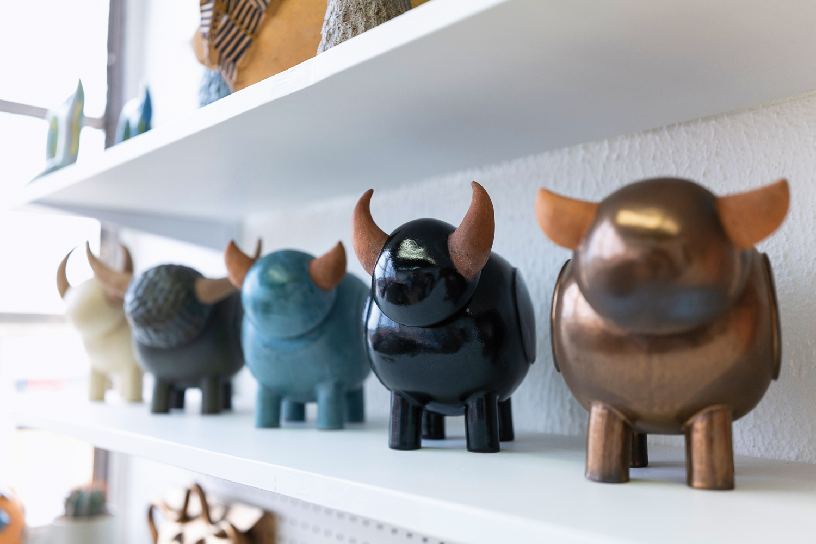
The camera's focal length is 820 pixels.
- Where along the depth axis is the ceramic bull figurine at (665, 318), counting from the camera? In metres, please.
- Roughly 0.509 m.
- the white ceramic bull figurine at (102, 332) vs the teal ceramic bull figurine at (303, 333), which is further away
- That would be the white ceramic bull figurine.
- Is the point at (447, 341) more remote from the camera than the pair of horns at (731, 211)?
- yes
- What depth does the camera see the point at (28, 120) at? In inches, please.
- That's 57.9 in.
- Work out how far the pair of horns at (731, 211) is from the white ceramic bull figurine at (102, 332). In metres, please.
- Just about 0.794 m.
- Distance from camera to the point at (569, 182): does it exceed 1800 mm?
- no
